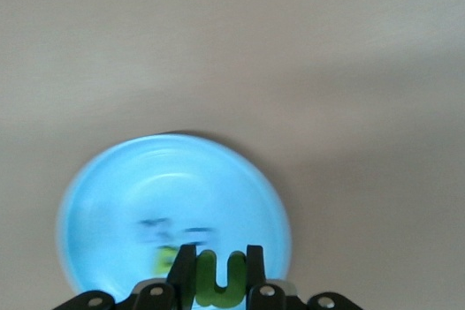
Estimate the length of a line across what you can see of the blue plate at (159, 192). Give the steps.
Real size: about 19.5 cm
Edge pixels: (58, 229), (278, 198)
Size in the image = sqrt((278 - 58)^2 + (229 - 198)^2) = 222 px
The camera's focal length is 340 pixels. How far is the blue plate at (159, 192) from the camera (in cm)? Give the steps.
Distance = focal length * real size / size in the image = 340 * 19.5 / 222 = 29.9 cm
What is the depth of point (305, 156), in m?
0.308
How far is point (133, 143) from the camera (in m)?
0.284
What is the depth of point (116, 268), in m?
0.330
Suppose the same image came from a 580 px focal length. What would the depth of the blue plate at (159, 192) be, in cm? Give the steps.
Distance = focal length * real size / size in the image = 580 * 19.5 / 222 = 50.9 cm
